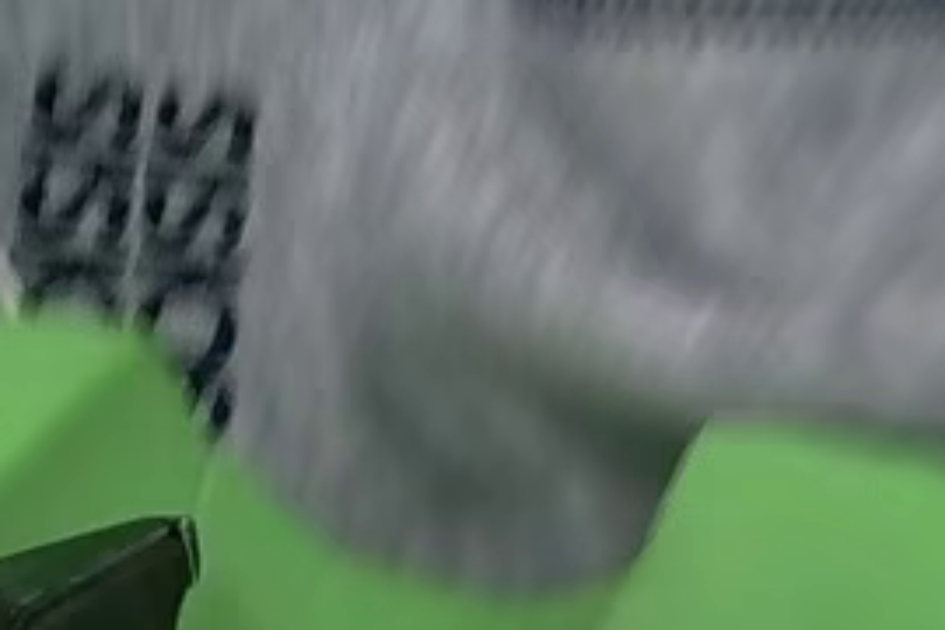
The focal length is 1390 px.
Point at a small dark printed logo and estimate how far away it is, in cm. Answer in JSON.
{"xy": [134, 166], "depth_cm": 13.9}
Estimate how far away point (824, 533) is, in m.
0.09
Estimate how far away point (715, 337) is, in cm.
11.6
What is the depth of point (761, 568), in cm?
8.8
